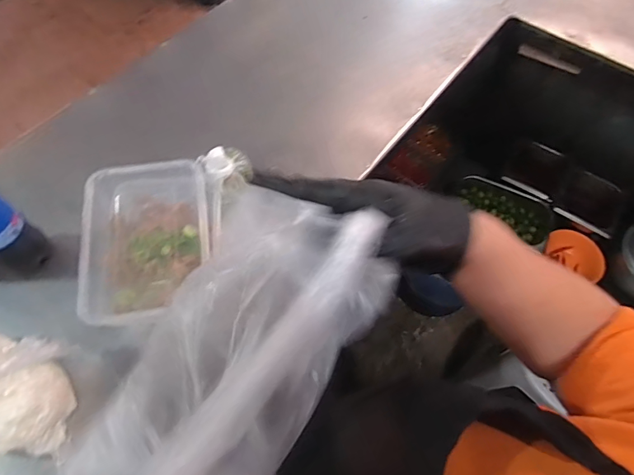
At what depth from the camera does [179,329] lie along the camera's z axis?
263mm

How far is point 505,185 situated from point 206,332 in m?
1.031

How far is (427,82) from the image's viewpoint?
0.640 metres

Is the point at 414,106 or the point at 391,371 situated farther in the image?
the point at 391,371

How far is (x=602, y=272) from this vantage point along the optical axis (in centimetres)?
100.1

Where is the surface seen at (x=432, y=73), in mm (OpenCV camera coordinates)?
(187, -265, 651)

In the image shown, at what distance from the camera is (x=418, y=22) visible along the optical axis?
73.8 centimetres

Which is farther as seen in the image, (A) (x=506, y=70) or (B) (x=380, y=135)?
(A) (x=506, y=70)

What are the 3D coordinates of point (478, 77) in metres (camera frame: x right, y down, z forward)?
(0.448, -0.445, 1.110)

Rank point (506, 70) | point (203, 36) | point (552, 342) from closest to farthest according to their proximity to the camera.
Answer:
point (552, 342) → point (203, 36) → point (506, 70)

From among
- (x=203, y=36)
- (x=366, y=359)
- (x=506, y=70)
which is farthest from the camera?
(x=366, y=359)

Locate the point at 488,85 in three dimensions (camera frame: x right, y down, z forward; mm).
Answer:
(478, -424, 1114)

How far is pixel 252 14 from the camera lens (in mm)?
755

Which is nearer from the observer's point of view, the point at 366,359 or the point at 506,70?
the point at 506,70

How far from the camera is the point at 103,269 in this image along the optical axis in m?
0.434

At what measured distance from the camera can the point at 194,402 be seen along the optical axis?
0.842ft

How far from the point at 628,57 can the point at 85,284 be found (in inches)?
34.47

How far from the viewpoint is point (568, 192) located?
1104 mm

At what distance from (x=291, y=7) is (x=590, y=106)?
2.801ft

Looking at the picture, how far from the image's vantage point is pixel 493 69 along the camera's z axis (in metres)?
1.099

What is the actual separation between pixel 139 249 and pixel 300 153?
0.281 metres

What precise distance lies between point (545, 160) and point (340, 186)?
3.484 feet

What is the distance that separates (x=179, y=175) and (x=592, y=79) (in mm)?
1078
